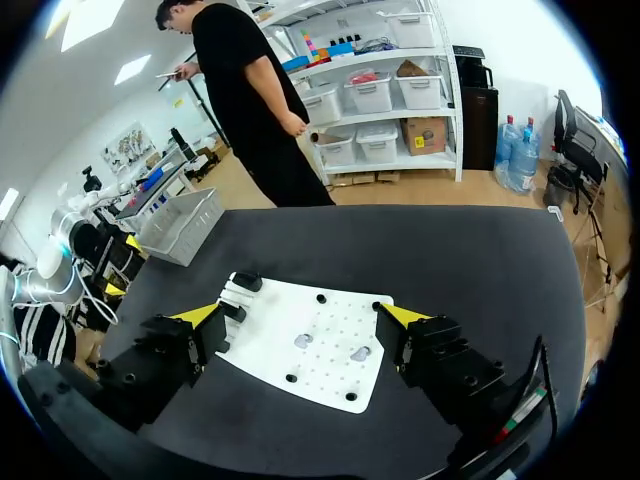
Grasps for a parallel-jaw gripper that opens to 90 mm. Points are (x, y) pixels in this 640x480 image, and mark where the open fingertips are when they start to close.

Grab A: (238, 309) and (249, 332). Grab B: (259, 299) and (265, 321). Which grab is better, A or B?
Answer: A

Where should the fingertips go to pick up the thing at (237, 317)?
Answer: [[236, 333], [255, 303]]

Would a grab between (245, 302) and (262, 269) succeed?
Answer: Yes

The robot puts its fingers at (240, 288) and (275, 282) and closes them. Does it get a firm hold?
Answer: No

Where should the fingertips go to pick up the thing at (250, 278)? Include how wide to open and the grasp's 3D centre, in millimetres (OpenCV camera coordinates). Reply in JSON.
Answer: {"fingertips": [[238, 295], [267, 272]], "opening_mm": 67, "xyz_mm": [-94, 88, 350]}

